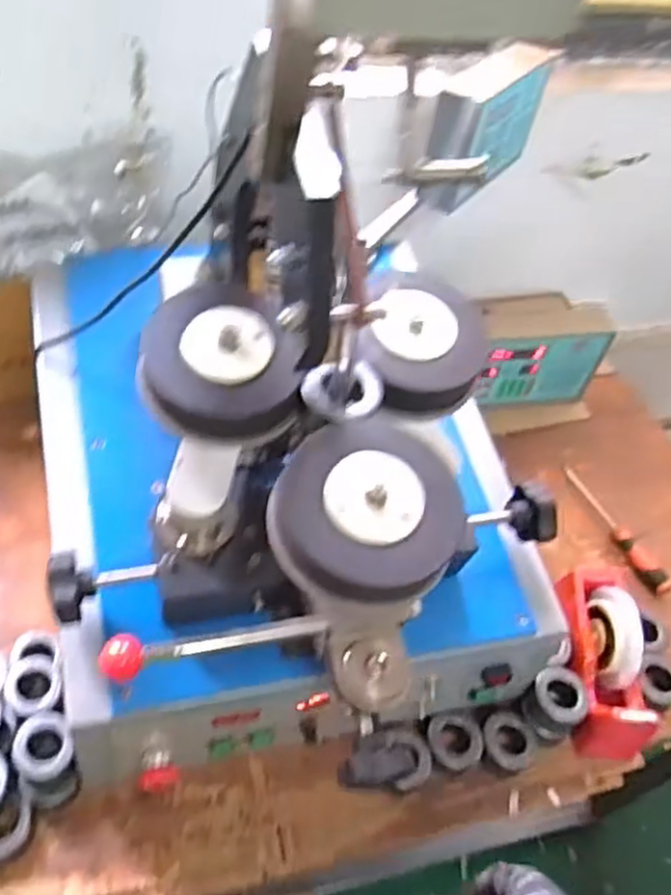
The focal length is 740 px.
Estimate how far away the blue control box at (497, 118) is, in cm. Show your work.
Opposite edges: (508, 46), (448, 213)
Real span ≈ 23.7 cm
Span in the image = sqrt((508 - 448)^2 + (213 - 46)^2) = 177 px
Depth = focal length * real span / span in the image = 740 * 23.7 / 177 = 99.1 cm
